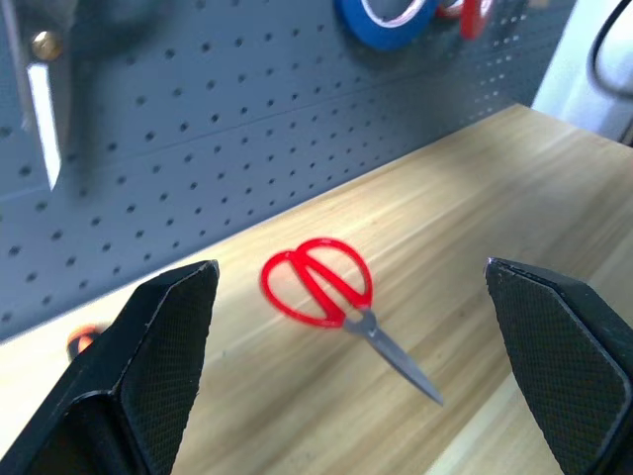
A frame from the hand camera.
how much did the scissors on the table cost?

i can't tell what they cost from a photo.

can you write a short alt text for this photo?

a robot gripper's two black fingers reach toward scissors on a wooden surface beside a pegboard.

For this image, is the spot at (302, 404) less than 11cm away from the camera?

No

What's the as-the-crow-flies distance from the red scissors near (321, 287) to the spot at (119, 365)?

Approximately 25.6cm

What is the depth value of the red scissors near (321, 287)?

Approximately 31.3cm

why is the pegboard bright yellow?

it isn't, it's a dark blue-grey

In this picture, how far from the camera is the spot at (297, 75)?

Approximately 31.0cm

